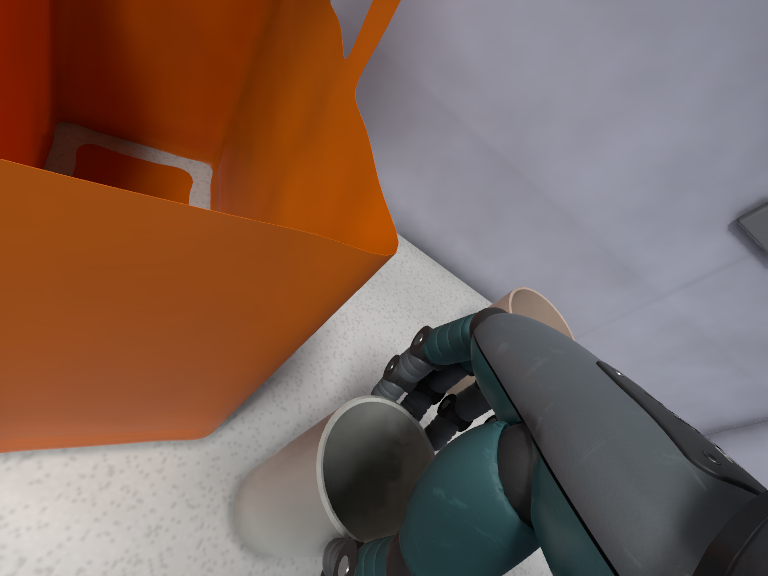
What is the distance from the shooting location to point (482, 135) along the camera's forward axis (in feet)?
1.321

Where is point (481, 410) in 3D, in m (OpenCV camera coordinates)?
(0.048, 0.060, 0.191)

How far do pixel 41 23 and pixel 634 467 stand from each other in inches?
14.03

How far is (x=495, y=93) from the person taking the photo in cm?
37.4

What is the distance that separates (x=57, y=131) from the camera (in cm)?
31.4

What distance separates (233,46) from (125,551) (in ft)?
1.122

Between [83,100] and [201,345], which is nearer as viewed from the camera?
[201,345]

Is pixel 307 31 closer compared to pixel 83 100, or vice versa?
pixel 307 31

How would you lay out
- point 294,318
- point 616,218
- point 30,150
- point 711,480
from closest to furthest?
point 711,480 → point 294,318 → point 30,150 → point 616,218

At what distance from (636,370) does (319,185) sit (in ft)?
1.941

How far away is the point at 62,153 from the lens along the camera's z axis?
307 millimetres

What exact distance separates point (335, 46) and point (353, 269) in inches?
4.93

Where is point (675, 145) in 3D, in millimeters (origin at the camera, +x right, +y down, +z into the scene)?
(274, -134, 367)

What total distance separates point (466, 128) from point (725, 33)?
0.687ft

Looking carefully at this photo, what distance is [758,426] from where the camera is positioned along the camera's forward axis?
0.585 meters

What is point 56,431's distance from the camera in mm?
191

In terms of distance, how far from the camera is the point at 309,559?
0.851 ft

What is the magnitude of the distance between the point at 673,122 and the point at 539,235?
0.527 feet

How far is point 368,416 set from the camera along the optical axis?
0.680 feet

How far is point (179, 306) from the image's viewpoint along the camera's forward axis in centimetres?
11.7

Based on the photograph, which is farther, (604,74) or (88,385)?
(604,74)

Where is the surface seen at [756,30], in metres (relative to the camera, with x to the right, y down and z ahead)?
(0.287, -0.199, 0.301)

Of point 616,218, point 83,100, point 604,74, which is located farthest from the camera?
point 616,218
